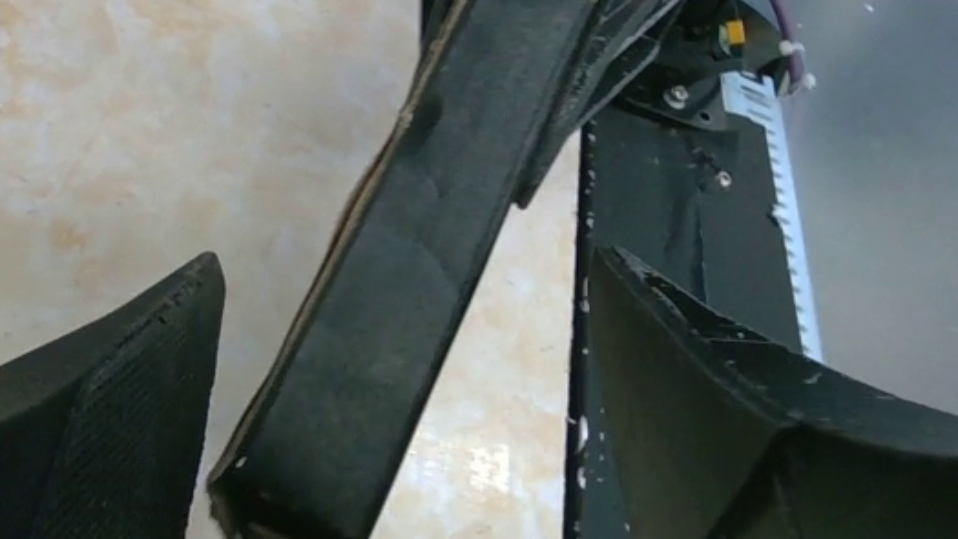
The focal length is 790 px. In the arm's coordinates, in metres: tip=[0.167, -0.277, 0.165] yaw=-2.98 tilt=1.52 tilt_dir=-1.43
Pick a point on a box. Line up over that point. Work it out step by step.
Box: pixel (427, 256)
Spot straight below the gripper: (410, 267)
Gap right in the picture ≈ 0.001 m
Gap up in the picture ≈ -0.001 m
Picture right, in the arm's axes = (cos(yaw), sin(yaw)) = (cos(-2.98), sin(-2.98)) = (-0.987, -0.161)
Picture up, in the arm's axes = (-sin(yaw), cos(yaw)) = (0.161, -0.987)
Move = gap right * picture right + gap up * picture up = 0.001 * (-0.987, -0.161) + (-0.001) * (0.161, -0.987) = (-0.001, 0.001) m
Goal = tip + move = (0.167, -0.277) + (-0.001, 0.001) = (0.166, -0.276) m
Distance to move = sqrt((-0.001)^2 + 0.001^2) = 0.001 m
Lined up before moving (within 0.02 m)? 0.001 < 0.02, so yes
